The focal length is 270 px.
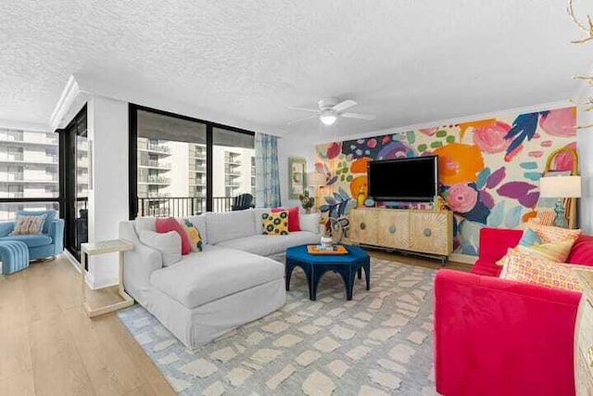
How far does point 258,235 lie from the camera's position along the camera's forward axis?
4121 mm

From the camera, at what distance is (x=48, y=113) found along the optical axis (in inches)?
161

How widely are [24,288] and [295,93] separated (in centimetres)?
380

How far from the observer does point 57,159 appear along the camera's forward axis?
4.82 metres

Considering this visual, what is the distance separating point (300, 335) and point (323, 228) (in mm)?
3402

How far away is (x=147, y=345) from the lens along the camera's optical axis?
2008 mm

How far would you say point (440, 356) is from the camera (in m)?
1.42

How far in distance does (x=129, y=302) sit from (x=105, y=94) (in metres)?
2.24

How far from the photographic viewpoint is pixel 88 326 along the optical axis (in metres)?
2.28

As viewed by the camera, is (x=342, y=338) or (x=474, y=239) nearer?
(x=342, y=338)

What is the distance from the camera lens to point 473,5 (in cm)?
170

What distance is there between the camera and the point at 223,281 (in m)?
2.17

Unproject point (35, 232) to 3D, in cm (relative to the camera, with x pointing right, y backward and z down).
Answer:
(-395, -415, 52)

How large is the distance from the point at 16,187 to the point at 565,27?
23.2ft

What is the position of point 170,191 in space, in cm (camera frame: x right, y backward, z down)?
(-201, -439, -10)

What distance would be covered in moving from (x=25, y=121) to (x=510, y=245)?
6.90m

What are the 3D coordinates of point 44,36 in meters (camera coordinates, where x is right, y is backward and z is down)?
(-1.89, -2.05, -1.20)

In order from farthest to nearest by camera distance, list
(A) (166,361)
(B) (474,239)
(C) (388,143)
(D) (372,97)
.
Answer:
(C) (388,143), (B) (474,239), (D) (372,97), (A) (166,361)

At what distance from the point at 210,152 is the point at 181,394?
3378 millimetres

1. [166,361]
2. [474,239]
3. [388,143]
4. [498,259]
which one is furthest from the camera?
[388,143]

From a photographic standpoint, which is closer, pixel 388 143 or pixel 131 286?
pixel 131 286

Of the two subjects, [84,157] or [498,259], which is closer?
[498,259]

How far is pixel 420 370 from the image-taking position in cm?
173
